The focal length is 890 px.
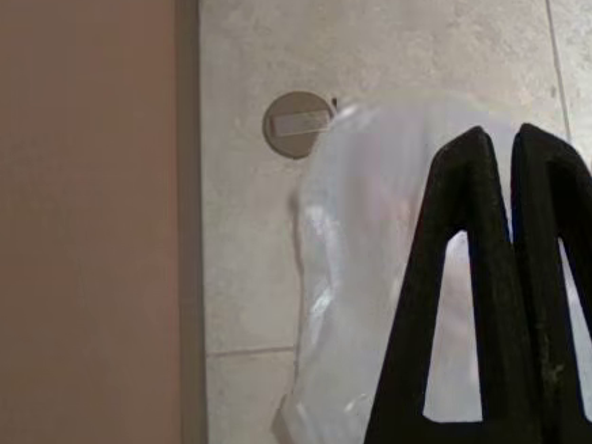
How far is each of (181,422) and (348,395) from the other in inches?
4.61

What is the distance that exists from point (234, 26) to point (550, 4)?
0.281 meters

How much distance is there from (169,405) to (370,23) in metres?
0.375

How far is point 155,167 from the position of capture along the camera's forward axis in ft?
2.001

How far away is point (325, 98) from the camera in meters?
0.751

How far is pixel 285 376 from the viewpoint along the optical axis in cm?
66.2

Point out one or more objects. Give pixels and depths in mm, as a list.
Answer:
- new bag [355,243]: 673 mm

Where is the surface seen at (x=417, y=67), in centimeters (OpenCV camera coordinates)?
(10.5, -13.4, 75.5)

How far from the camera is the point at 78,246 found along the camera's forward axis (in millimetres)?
468

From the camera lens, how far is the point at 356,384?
64.4 centimetres

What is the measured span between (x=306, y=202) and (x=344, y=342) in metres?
0.116

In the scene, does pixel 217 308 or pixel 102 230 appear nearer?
pixel 102 230

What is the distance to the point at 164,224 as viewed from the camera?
618 mm

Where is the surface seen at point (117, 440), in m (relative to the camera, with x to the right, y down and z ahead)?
(-0.096, 0.119, 0.505)

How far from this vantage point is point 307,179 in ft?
2.305

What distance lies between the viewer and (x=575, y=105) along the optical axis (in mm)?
731
